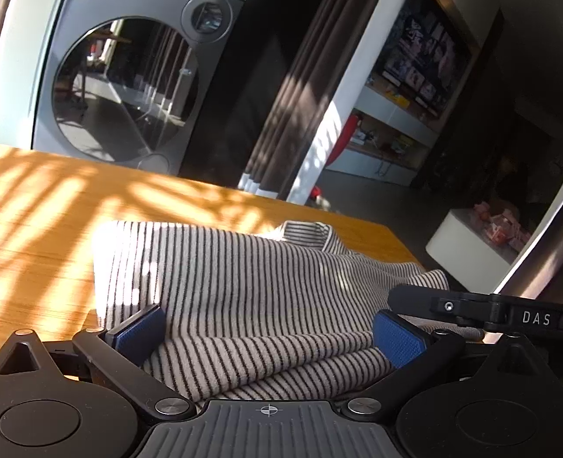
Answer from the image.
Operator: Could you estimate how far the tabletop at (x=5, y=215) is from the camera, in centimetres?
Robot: 16.4 cm
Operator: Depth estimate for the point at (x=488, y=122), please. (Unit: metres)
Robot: 3.273 m
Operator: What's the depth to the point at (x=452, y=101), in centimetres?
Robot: 325.1 cm
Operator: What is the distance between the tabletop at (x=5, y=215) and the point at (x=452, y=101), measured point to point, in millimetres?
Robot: 4065 mm
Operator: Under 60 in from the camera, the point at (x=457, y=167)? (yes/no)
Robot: no
